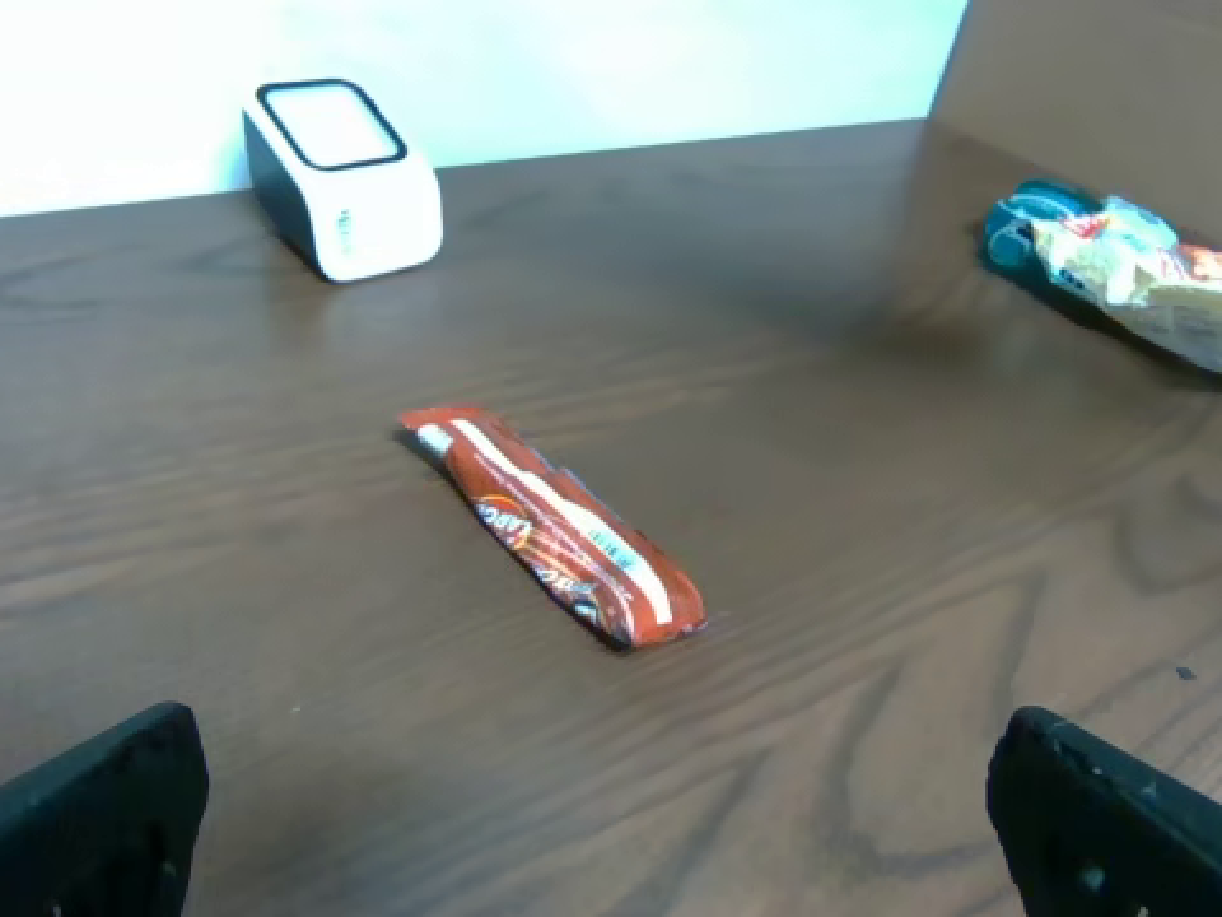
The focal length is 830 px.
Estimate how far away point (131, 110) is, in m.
0.530
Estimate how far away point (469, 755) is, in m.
0.286
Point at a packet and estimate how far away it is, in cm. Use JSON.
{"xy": [612, 576], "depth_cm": 32.6}
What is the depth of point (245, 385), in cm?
42.5
